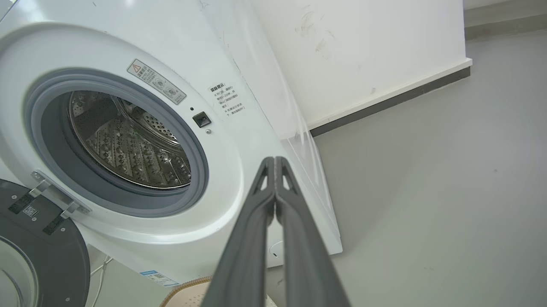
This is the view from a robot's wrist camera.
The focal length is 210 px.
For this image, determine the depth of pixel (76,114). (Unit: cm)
Roughly 47.6 centimeters from the viewpoint.
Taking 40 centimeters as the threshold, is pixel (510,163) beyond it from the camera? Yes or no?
Yes
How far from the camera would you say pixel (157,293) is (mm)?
Around 740 millimeters.
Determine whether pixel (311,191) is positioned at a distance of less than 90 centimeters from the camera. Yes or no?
Yes
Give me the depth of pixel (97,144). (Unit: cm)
Close to 60.4 centimeters.
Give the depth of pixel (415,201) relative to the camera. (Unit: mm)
Pixel (415,201) sits about 575 millimeters away.
